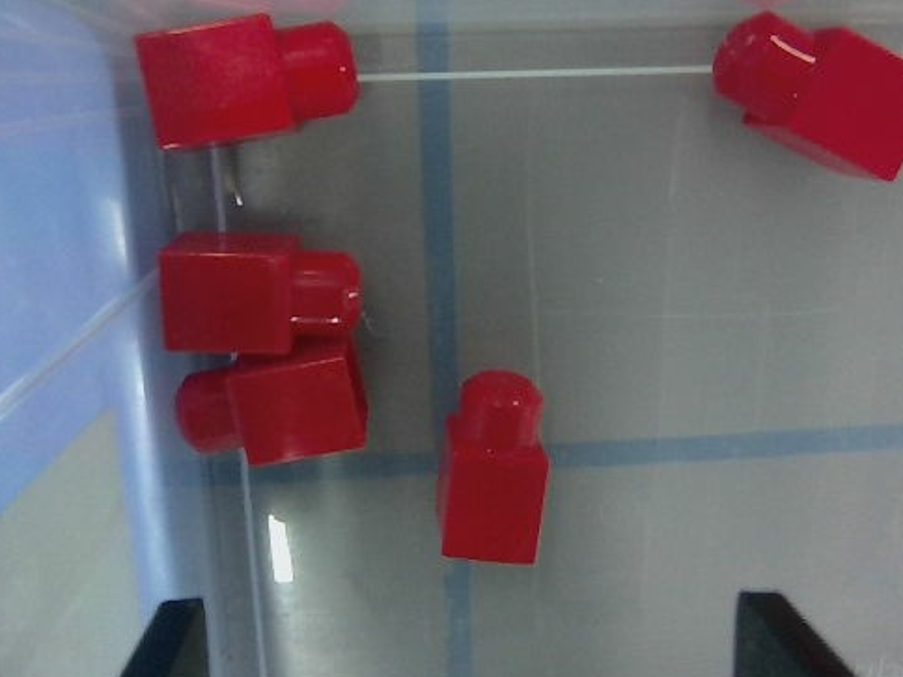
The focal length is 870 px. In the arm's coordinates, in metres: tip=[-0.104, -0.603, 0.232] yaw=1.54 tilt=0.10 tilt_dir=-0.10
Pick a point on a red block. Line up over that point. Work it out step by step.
Red block: at (491, 495)
Where the gripper would land: (433, 326)
Error right in the image ≈ 0.022 m
Error up in the image ≈ -0.063 m
Image right, in the arm's axes = (cos(yaw), sin(yaw)) = (cos(1.54), sin(1.54)) = (0.031, 1.000)
Image up, in the arm's axes = (-sin(yaw), cos(yaw)) = (-1.000, 0.031)
Move = error right * image right + error up * image up = 0.022 * (0.031, 1.000) + (-0.063) * (-1.000, 0.031) = (0.064, 0.020) m
New position = tip + move = (-0.104, -0.603) + (0.064, 0.020) = (-0.040, -0.583) m
Distance to move = sqrt(0.064^2 + 0.020^2) = 0.067 m
Lined up before moving (within 0.02 m)? 0.067 >= 0.02, so no
